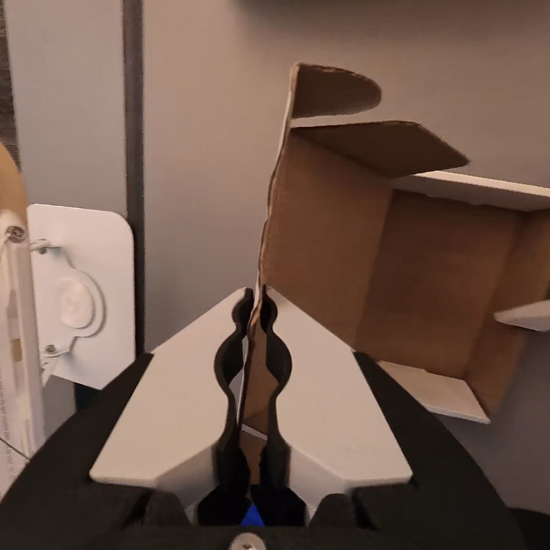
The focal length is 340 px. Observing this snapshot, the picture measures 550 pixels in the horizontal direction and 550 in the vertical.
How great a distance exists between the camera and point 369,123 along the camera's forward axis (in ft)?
0.516

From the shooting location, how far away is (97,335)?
0.401 metres

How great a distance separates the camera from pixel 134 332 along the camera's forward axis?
384 mm

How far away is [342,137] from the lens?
0.174 metres

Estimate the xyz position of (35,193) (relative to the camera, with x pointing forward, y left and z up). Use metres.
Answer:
(0.407, 0.290, 0.094)

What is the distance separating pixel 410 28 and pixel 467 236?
15.6 centimetres

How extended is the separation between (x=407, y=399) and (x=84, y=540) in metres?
0.071

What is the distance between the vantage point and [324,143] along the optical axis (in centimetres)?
18.3

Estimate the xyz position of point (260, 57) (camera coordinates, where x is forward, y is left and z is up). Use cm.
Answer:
(31.1, 1.4, 17.8)

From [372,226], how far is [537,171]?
12.3 cm

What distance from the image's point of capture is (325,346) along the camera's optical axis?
3.81 inches

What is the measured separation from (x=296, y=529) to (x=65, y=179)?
44.4 centimetres

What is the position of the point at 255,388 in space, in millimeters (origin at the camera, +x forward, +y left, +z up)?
(159, 10, -57)

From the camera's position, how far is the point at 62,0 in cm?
36.3

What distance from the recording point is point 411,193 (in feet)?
0.904

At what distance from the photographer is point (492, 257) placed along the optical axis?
0.880 feet

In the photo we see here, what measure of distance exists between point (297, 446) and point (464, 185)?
8.45 inches

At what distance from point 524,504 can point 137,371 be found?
363 mm
